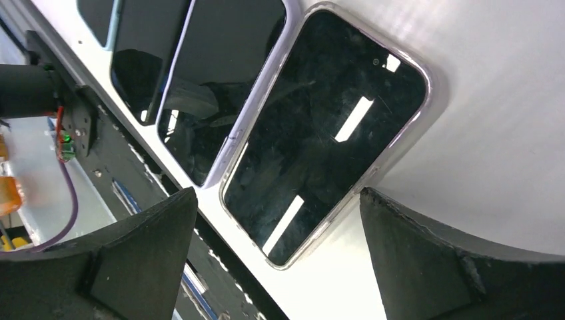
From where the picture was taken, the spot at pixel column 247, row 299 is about 232 mm away.
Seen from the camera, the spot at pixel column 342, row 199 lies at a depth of 155 mm.
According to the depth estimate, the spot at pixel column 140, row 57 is 234 mm from the camera.
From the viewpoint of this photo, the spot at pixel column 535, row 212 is 110 mm away.
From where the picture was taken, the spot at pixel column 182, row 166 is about 230 mm away.
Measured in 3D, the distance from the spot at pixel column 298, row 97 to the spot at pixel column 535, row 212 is 113 mm.
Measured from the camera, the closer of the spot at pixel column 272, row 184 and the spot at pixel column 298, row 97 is the spot at pixel column 298, row 97.
